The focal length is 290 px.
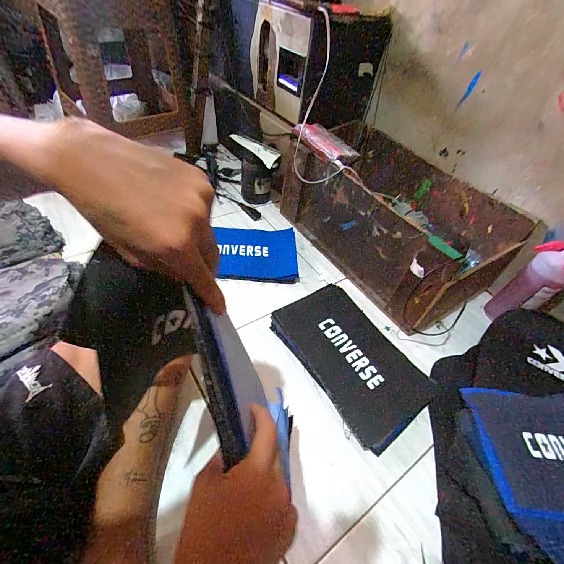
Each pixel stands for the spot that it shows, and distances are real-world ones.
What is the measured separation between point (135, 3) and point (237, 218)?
0.67 metres

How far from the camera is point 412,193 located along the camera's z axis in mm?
928

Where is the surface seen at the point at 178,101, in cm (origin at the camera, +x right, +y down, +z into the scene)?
(-43.7, -76.3, 123.8)

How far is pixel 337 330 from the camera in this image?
654 mm

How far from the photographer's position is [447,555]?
1.529 ft

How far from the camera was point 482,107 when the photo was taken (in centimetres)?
74.0

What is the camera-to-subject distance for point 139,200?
0.642 ft

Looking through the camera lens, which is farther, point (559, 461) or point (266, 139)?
point (266, 139)

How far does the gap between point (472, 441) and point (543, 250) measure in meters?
0.47

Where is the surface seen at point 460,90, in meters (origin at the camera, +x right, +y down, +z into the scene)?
(0.486, -0.522, 0.797)

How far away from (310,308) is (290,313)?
4.8 cm

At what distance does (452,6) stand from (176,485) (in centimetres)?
119.7

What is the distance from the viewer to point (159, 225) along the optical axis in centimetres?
19.7

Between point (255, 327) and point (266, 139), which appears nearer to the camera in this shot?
point (255, 327)

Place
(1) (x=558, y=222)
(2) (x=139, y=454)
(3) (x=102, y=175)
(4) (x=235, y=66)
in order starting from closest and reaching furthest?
(3) (x=102, y=175) < (2) (x=139, y=454) < (1) (x=558, y=222) < (4) (x=235, y=66)

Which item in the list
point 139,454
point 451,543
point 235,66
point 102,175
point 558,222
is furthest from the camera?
point 235,66

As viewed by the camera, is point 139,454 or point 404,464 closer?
point 139,454

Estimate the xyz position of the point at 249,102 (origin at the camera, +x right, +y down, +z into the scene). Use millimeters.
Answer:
(-116, -645, 1055)

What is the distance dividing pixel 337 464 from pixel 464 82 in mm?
971

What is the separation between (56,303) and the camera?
0.54 meters

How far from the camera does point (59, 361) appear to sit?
0.43m

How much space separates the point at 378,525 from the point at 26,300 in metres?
0.72

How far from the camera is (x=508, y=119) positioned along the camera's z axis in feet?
2.32
